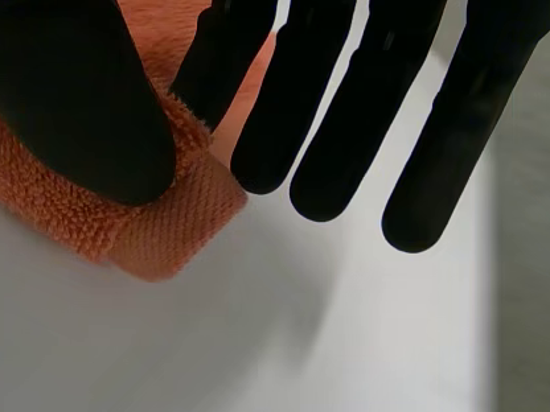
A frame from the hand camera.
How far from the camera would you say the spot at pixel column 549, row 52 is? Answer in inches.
about 22.6 inches
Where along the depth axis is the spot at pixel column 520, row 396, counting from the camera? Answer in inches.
about 30.5 inches
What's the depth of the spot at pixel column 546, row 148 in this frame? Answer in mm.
about 615 millimeters
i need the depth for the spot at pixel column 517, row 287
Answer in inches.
about 27.5 inches
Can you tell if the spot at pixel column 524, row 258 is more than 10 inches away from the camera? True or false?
true
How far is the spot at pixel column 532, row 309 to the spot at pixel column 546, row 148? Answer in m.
about 0.227 meters
